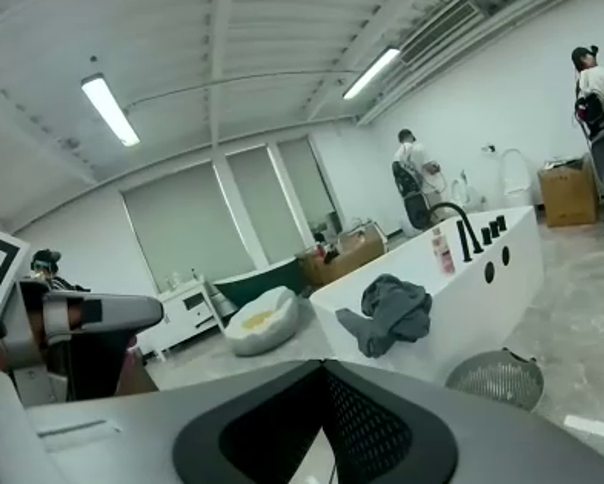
**Question:** Range to the surface at (154, 237)? (Unit: feet)
**Answer:** 11.1 feet.

**Question:** What is the true 3D distance from the cloth at (389, 311) to the surface at (337, 182)? (Unit: feet)
**Answer:** 13.0 feet.

**Question:** How far is the surface at (214, 358) from the basket at (498, 375)? (Unit: feet)
**Answer:** 8.4 feet.

**Question:** The surface at (195, 142) to the surface at (417, 300), how far? (Unit: feet)
**Answer:** 12.7 feet.

**Question:** I need to know which of the surface at (195, 142) and the cloth at (389, 311) is farther from the camera.
**Answer:** The surface at (195, 142).

